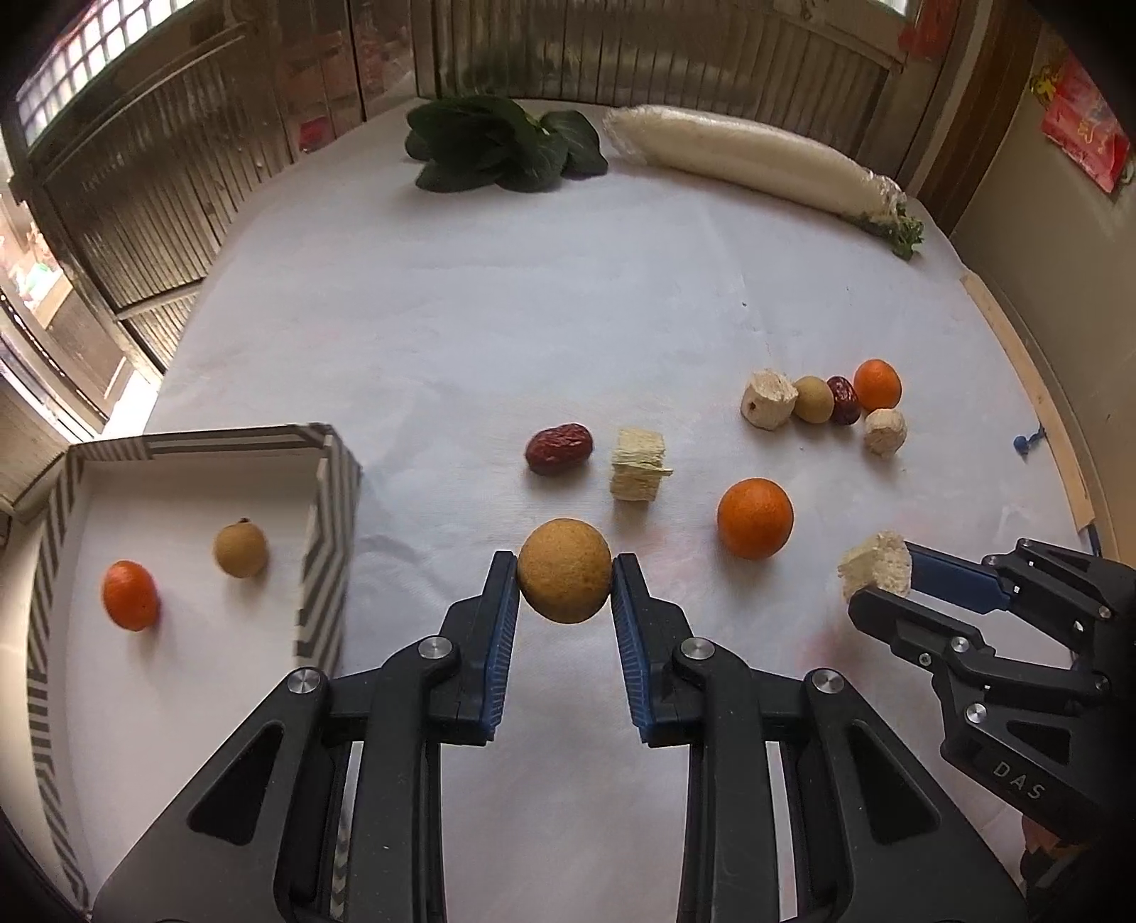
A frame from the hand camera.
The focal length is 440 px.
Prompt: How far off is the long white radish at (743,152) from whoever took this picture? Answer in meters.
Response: 0.288

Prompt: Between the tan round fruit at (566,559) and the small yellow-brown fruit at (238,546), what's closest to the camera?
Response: tan round fruit

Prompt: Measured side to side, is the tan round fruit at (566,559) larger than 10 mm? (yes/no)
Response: Yes

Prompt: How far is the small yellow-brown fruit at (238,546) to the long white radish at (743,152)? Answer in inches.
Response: 17.6

